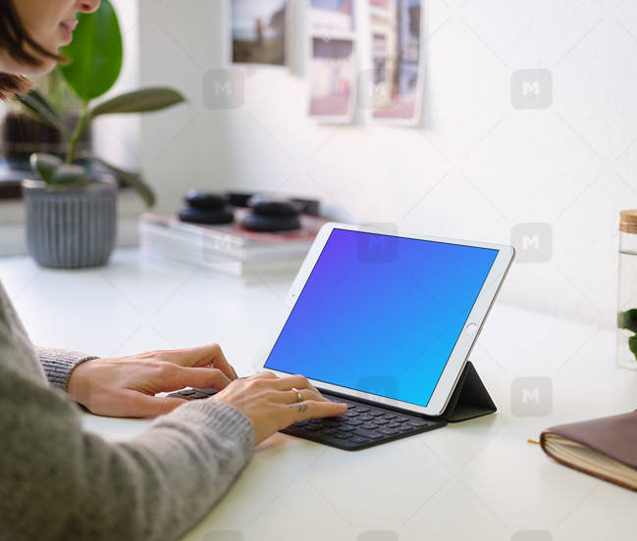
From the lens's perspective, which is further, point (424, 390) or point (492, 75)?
point (492, 75)

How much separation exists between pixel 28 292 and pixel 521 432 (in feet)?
2.84

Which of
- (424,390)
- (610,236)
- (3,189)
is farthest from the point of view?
(3,189)

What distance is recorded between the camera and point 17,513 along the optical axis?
62 cm

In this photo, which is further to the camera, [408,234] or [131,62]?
[131,62]

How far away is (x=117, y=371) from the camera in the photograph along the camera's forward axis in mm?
992

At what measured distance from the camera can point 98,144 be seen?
2204 mm

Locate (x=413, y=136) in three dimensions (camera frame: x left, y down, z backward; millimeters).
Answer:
(-149, -210, -1611)

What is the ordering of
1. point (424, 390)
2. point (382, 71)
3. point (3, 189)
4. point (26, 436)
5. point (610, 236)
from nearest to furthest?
point (26, 436) → point (424, 390) → point (610, 236) → point (382, 71) → point (3, 189)

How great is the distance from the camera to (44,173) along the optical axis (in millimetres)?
1698

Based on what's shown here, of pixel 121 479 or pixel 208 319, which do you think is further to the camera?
pixel 208 319

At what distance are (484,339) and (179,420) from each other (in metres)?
0.57

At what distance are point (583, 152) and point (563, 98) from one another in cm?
8

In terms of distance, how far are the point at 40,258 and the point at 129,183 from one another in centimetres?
32

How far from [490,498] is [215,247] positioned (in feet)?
3.12

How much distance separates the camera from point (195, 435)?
0.78 meters

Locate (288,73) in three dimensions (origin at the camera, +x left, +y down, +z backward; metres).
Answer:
(0.06, -0.36, -1.88)

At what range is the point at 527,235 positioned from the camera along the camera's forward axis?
56.4 inches

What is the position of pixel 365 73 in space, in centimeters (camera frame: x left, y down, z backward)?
(-8, -33, -170)

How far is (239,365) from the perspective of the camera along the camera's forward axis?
3.72ft

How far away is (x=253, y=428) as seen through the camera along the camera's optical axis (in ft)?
2.76

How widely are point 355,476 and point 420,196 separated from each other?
85cm

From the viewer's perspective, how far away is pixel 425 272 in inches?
40.4
